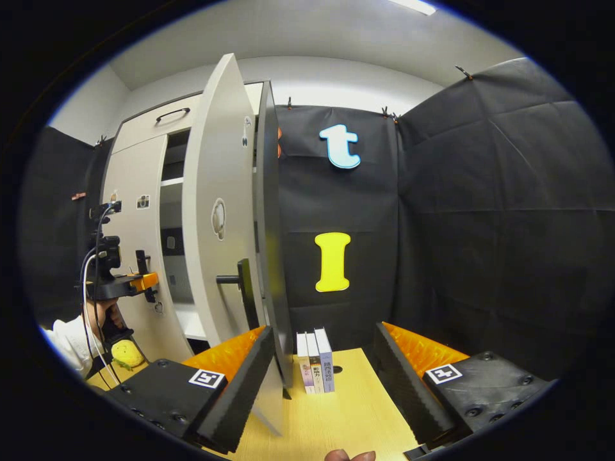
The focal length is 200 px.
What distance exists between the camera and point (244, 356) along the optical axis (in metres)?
0.085

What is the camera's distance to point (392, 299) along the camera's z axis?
811 millimetres

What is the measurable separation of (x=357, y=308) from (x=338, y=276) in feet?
0.681

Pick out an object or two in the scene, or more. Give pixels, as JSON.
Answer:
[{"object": "strip light", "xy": [419, 7]}, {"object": "wooden desk", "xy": [339, 415]}, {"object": "white ceiling", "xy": [295, 32]}]

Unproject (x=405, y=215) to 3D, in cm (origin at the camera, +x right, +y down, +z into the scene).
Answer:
(41.6, -8.1, 75.6)

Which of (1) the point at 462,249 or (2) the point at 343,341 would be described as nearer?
(1) the point at 462,249

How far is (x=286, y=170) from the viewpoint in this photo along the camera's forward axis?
0.743m

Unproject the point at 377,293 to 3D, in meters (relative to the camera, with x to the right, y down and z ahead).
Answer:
(0.321, 0.325, 0.807)

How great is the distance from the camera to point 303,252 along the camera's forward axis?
0.784 m

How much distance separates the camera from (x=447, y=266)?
0.549 metres

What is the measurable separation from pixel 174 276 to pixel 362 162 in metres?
0.911

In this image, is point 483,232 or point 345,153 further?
point 345,153

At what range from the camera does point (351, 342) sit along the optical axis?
826 mm

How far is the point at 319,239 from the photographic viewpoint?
2.564 feet

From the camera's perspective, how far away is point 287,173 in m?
0.746

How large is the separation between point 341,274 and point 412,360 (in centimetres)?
74.8

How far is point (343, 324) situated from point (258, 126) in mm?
943

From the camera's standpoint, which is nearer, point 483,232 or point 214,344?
point 214,344
